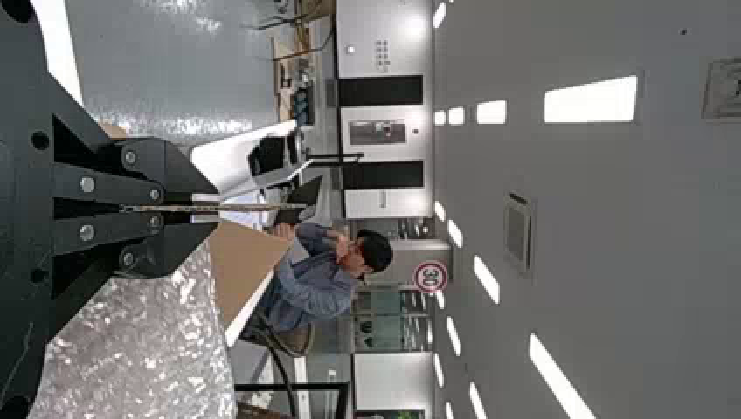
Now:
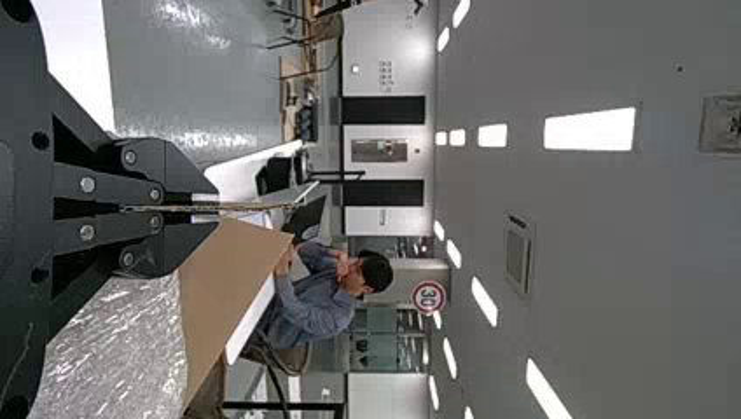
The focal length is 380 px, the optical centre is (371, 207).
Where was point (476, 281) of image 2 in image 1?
[478, 260]
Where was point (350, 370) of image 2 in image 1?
[355, 351]
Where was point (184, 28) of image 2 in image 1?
[170, 8]
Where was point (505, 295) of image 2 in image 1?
[507, 273]
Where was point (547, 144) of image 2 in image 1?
[547, 118]
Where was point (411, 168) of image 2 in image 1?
[410, 149]
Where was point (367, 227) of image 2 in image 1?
[368, 210]
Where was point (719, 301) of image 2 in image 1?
[722, 270]
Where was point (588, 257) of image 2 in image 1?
[589, 231]
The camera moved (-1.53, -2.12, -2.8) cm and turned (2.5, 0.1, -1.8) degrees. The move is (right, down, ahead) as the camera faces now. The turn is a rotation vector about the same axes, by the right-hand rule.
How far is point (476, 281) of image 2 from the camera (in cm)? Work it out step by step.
In image 1: (478, 260)
Lens distortion: small
Without the rotation = (478, 260) rotated by (-2.5, -0.1, 1.8) degrees = (476, 280)
Disparity in y = 280 - 281 = -1 px, too small to triangulate
Depth by eye ≈ 591.5 cm
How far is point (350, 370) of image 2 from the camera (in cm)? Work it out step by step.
In image 1: (355, 351)
Lens distortion: small
Without the rotation = (355, 351) rotated by (-2.5, -0.1, 1.8) degrees = (349, 370)
Disparity in x = 349 - 350 = -1 px, too small to triangulate
Depth by eye ≈ 1104.4 cm
